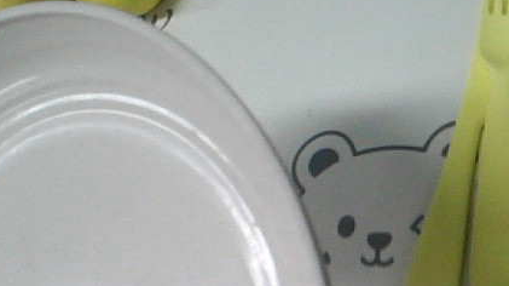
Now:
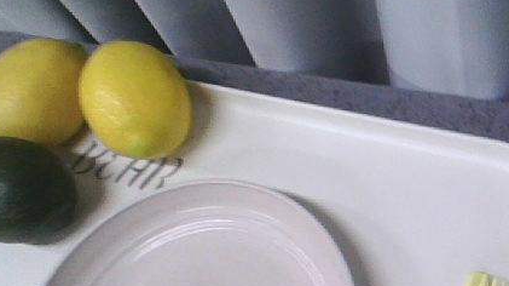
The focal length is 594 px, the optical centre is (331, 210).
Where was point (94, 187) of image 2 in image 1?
hidden
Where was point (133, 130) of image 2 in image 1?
out of view
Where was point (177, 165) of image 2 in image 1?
[168, 16]
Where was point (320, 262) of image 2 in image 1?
[333, 37]
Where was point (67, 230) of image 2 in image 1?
hidden
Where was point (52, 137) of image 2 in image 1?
hidden
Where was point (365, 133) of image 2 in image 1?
out of view
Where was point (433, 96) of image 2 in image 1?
out of view
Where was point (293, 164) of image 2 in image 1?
out of view
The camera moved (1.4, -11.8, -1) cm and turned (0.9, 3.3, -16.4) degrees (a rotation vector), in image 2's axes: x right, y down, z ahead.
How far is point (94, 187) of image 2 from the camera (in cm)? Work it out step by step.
Same point in image 1: hidden, so can't triangulate
Depth by eye ≈ 40.6 cm
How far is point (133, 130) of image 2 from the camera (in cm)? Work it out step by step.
Same point in image 1: out of view, so can't triangulate
Depth by eye ≈ 35.6 cm
